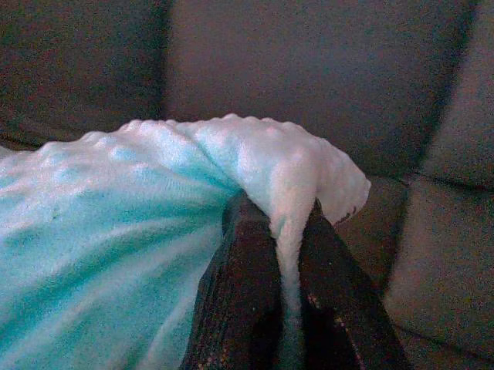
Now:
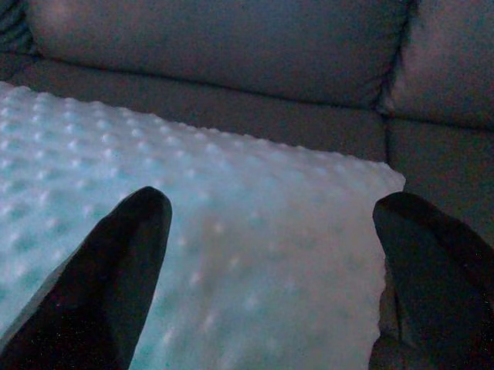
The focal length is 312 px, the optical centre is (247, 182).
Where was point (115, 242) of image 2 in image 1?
on the gripper
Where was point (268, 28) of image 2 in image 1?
hidden
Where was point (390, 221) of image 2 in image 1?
on the gripper
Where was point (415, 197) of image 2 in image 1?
on the gripper
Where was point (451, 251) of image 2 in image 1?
on the gripper
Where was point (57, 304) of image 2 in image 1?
on the gripper
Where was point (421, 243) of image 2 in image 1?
on the gripper
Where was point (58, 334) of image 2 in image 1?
on the gripper
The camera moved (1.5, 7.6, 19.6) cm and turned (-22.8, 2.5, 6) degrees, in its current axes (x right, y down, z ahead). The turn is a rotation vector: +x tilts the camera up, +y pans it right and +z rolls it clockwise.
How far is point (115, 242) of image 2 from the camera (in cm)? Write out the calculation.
Match in image 1: it moves with the camera, so can't triangulate
Depth by eye: about 6.8 cm
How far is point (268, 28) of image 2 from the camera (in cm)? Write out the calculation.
Match in image 1: hidden, so can't triangulate
Depth by eye: about 35.7 cm
